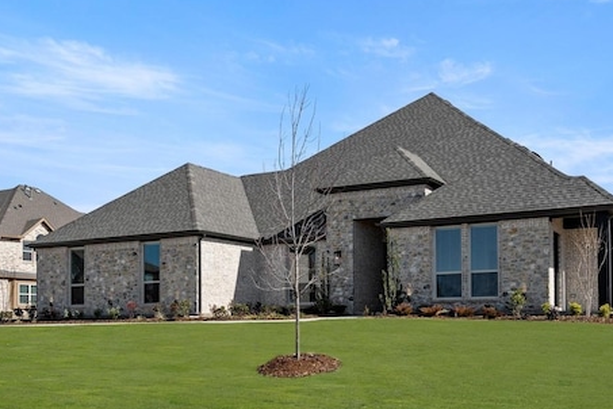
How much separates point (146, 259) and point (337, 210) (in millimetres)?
8364

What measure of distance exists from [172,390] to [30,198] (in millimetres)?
42891

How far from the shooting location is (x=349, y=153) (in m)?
33.7

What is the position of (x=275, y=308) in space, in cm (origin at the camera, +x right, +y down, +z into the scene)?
(-125, 418, 3101)

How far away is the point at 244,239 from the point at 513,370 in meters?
18.7

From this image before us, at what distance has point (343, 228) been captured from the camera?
96.8 feet

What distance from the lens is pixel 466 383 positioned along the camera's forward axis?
44.4 ft

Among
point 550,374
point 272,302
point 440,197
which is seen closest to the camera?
point 550,374

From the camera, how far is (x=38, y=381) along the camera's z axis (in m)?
15.0

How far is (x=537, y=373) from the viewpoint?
14618 mm

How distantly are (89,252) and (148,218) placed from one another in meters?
3.24

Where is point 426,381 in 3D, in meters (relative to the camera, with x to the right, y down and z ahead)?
(2.20, 3.23, 13.90)

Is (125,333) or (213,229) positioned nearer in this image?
(125,333)

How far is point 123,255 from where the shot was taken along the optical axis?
3258cm

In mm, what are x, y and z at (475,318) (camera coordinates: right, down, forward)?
(5451, 3684, 24467)

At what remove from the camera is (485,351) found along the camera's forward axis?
56.5 ft

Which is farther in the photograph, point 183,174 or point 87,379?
point 183,174

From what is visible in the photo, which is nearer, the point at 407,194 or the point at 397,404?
the point at 397,404

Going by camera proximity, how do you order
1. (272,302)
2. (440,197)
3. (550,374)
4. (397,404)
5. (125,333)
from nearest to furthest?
(397,404) < (550,374) < (125,333) < (440,197) < (272,302)

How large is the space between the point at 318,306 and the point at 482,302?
6.45 metres

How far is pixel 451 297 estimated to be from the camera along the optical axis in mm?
26483

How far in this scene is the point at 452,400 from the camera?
12.1 meters

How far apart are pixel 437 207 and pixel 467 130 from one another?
6468mm
